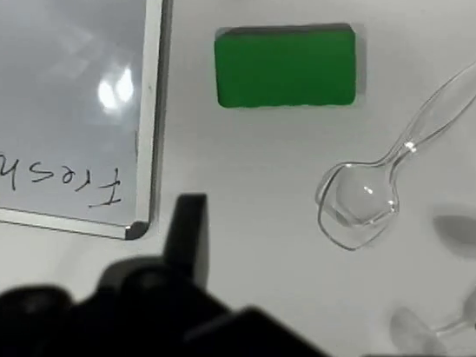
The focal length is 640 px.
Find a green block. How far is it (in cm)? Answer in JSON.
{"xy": [281, 65], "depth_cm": 46.8}
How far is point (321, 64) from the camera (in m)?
0.464
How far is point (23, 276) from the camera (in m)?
0.564
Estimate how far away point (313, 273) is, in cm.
53.2
